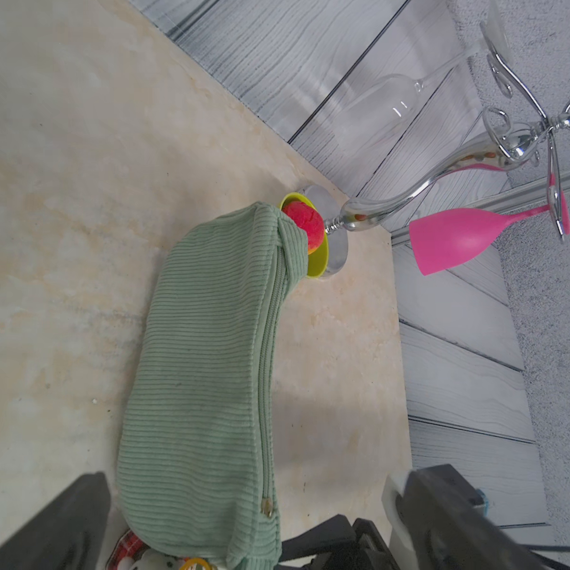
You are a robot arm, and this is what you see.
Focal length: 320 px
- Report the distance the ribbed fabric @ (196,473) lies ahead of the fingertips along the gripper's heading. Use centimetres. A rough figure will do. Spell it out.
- nine centimetres
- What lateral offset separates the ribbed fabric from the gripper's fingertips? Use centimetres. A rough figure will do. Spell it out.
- left: four centimetres
